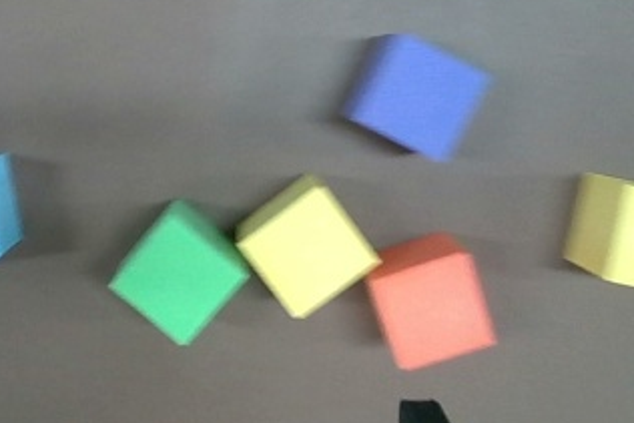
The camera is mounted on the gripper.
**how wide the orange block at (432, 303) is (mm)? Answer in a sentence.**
The width of the orange block at (432, 303) is 69 mm.

